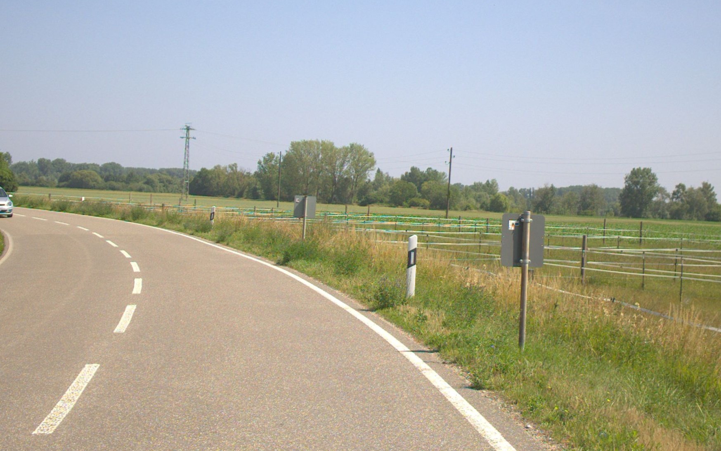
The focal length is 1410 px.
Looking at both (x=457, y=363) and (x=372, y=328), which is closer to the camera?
(x=457, y=363)

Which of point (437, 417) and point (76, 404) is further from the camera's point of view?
point (76, 404)

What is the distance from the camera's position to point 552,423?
31.1 feet

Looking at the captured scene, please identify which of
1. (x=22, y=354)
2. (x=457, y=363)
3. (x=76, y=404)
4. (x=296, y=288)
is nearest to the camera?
(x=76, y=404)

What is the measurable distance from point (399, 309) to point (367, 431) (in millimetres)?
8817

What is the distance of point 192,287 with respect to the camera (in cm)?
2262

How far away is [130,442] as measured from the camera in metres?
8.64

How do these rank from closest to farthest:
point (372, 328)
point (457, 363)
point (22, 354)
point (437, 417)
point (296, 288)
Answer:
point (437, 417) < point (457, 363) < point (22, 354) < point (372, 328) < point (296, 288)

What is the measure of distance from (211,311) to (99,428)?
29.4ft

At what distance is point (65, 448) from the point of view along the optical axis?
8.54 metres

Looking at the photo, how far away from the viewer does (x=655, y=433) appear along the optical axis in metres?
8.86

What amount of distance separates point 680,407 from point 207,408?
11.6 ft

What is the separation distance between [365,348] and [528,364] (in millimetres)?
2230

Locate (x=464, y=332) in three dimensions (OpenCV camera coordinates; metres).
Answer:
(1.11, 1.13, 15.06)

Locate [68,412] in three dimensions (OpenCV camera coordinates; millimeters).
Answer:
(-2044, 1301, 9930)

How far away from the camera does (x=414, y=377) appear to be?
38.9ft

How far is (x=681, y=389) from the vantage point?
11264mm

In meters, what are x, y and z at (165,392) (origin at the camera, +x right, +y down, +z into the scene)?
(-1.49, 1.27, 10.83)

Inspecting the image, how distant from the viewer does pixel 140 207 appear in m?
61.8

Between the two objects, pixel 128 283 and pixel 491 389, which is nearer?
pixel 491 389

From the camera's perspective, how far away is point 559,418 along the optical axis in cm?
962

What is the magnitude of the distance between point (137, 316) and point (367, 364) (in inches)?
215

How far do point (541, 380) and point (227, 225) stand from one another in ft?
118
